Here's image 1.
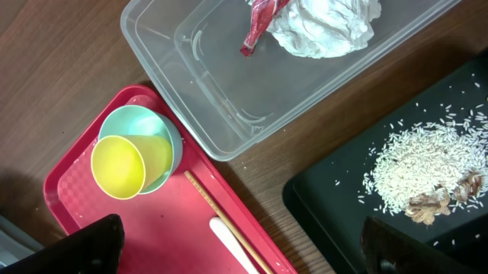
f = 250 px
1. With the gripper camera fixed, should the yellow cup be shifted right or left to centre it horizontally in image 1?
right
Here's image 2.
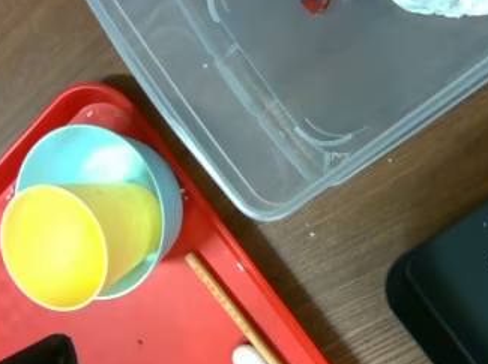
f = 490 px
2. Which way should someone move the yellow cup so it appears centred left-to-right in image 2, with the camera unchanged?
right
